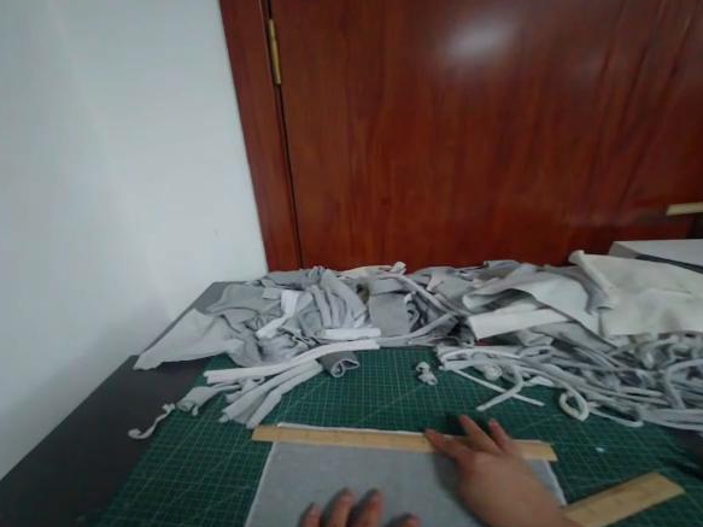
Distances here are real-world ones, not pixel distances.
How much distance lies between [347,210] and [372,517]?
0.755 m

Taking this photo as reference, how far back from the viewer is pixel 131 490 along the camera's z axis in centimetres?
34.1

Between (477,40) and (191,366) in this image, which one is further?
(477,40)

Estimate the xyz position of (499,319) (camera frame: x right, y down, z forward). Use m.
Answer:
(0.210, 0.112, 0.585)

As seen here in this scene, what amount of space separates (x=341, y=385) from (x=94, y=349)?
64.2cm

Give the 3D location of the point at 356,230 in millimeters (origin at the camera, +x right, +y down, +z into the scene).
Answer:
(6, -100, 933)

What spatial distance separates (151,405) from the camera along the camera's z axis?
46.6 centimetres

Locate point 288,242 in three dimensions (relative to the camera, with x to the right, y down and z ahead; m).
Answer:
(-0.159, -0.064, 0.928)

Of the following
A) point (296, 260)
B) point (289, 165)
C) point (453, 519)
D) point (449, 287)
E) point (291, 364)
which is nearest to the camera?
point (453, 519)

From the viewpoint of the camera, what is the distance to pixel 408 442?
1.387 feet

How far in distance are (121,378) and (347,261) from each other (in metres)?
0.610

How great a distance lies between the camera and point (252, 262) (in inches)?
39.45

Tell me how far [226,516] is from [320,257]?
0.732 meters

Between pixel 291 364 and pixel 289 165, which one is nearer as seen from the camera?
pixel 291 364

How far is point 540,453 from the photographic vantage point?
16.30 inches

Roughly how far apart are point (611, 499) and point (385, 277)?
1.641ft

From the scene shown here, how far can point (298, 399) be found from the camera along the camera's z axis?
49.3cm

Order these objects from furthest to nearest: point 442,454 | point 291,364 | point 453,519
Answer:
point 291,364 → point 442,454 → point 453,519

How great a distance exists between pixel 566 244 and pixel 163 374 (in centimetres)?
90.1

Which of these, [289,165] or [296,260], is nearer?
[289,165]

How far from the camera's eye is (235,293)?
31.12 inches

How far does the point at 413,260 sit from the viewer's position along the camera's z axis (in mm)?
970

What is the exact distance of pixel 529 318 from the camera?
22.69 inches
